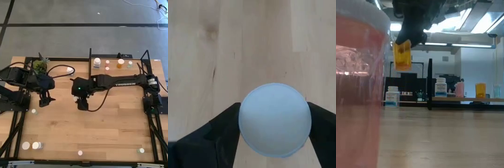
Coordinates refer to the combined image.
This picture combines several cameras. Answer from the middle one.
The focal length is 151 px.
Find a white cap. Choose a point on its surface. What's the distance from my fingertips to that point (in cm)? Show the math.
Where the fingertips would meet: at (273, 108), depth: about 10.9 cm
White cap: at (245, 116), depth: about 9.1 cm
Ahead = object depth - fingertip depth = 9.1 - 10.9 = -1.8 cm
Right of the fingertips: about -1.8 cm
Down from the fingertips: about 0.2 cm
Distance = sqrt(ahead^2 + right^2 + down^2) = sqrt((-1.8)^2 + (-1.8)^2 + 0.2^2) = 2.6 cm
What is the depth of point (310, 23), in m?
0.28
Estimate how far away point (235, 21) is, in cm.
29.8
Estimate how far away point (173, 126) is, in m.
0.27
